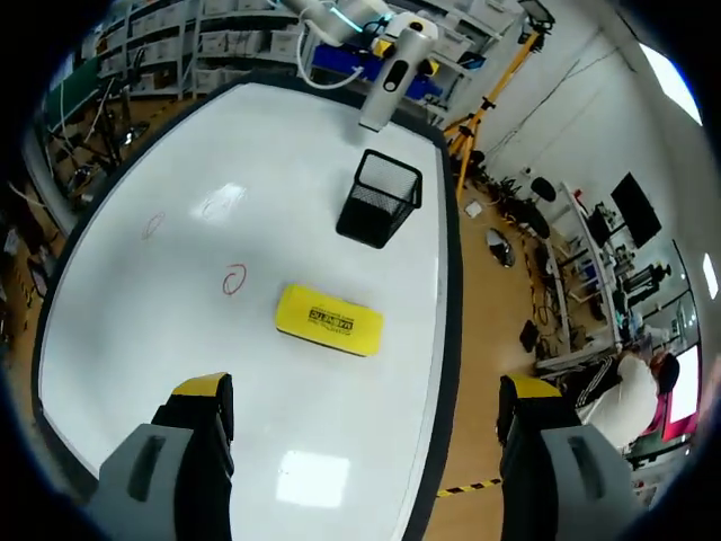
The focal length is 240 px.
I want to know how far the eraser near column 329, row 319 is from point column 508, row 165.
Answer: Somewhere around 282.7 centimetres.
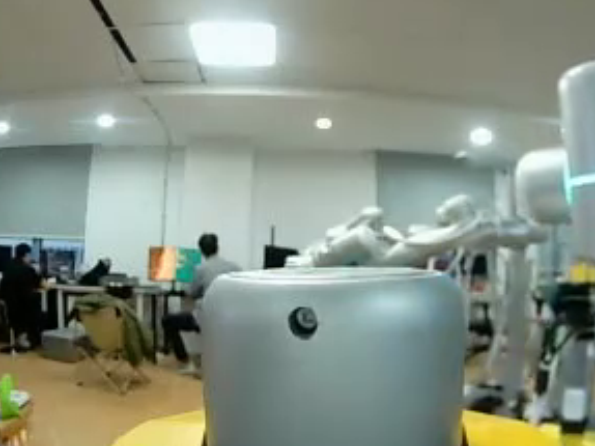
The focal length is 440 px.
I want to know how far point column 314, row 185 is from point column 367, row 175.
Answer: Somewhere around 62.8 centimetres.
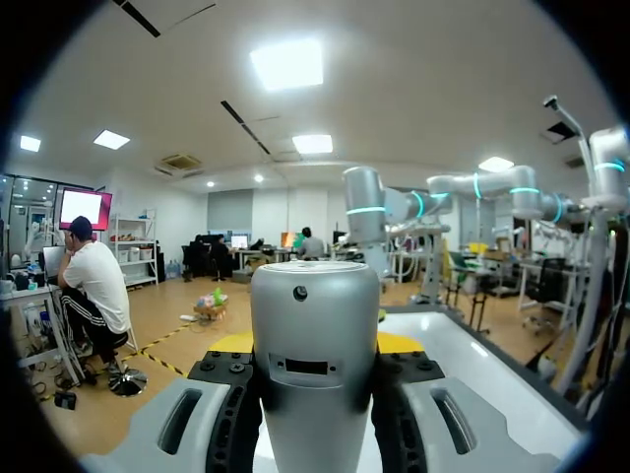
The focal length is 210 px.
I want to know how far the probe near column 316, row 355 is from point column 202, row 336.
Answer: Somewhere around 237.4 centimetres.
